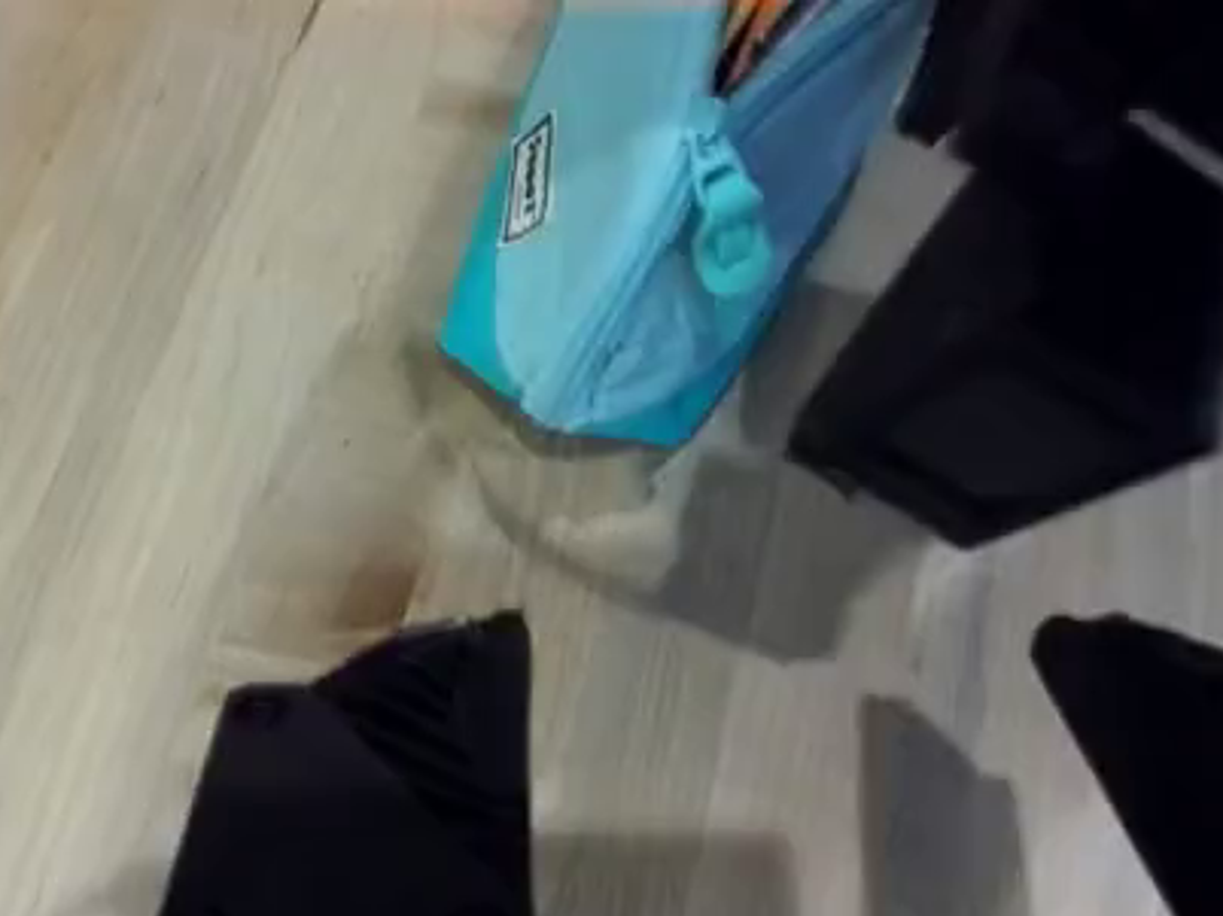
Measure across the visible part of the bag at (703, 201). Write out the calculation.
Real size ≈ 8.9 cm
Edge pixels: (514, 122), (812, 247)
Apparent size = √((812 − 514)² + (247 − 122)²) = 323 px
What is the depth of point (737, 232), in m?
0.253
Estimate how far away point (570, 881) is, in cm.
28.4
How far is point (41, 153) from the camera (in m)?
0.341
